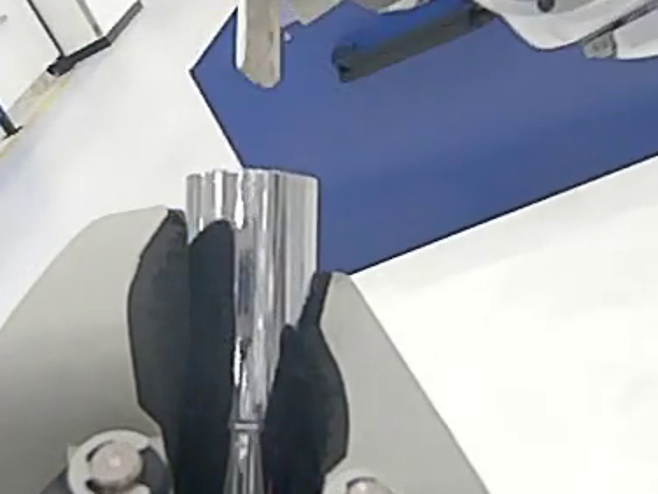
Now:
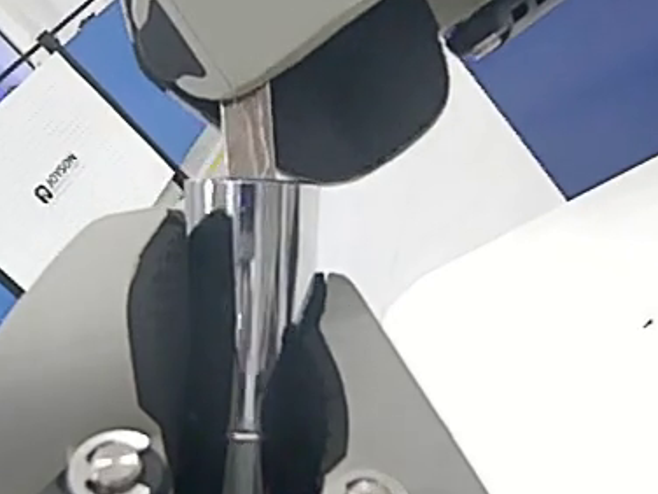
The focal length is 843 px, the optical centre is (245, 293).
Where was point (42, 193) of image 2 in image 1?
out of view
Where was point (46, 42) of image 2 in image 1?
out of view
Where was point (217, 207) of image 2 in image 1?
moved
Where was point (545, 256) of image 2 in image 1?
hidden
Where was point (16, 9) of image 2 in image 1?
out of view
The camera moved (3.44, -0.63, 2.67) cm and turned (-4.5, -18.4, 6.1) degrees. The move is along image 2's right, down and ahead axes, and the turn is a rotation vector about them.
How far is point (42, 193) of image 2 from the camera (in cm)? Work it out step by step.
Match in image 1: out of view, so can't triangulate
Depth ~ 417.6 cm
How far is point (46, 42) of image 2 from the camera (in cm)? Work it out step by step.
Match in image 1: out of view, so can't triangulate
Depth ~ 462.0 cm
